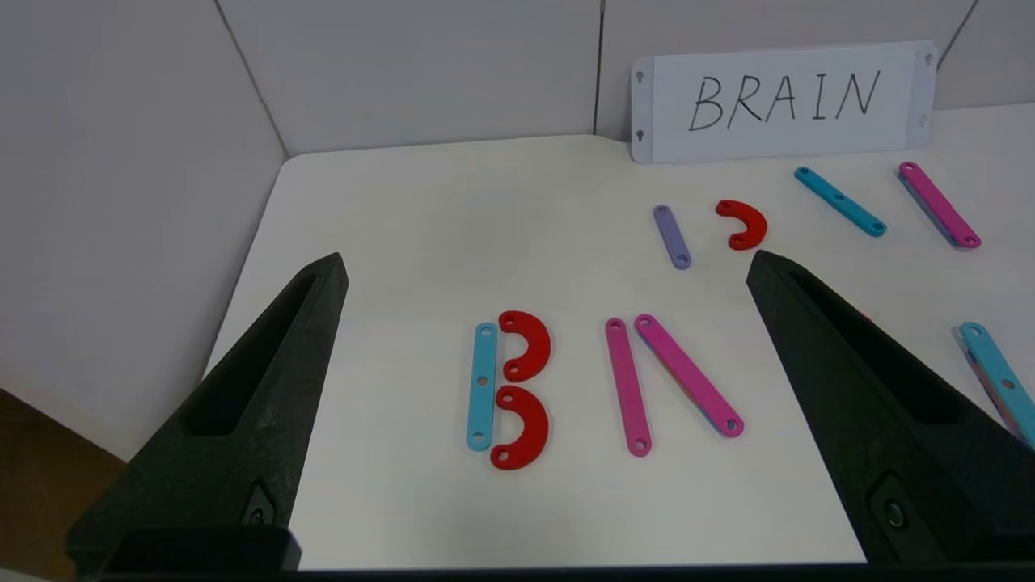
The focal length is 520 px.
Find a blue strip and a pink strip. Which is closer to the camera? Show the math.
Blue strip: pixel (871, 225), depth ~ 51.0 cm
Pink strip: pixel (699, 389), depth ~ 41.7 cm
Compare the depths: 41.7 < 51.0
Closer to the camera: pink strip
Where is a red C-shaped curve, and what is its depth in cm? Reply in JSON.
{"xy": [731, 208], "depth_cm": 53.9}
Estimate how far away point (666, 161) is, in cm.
60.3
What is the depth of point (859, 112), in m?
0.57
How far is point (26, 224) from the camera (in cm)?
34.0
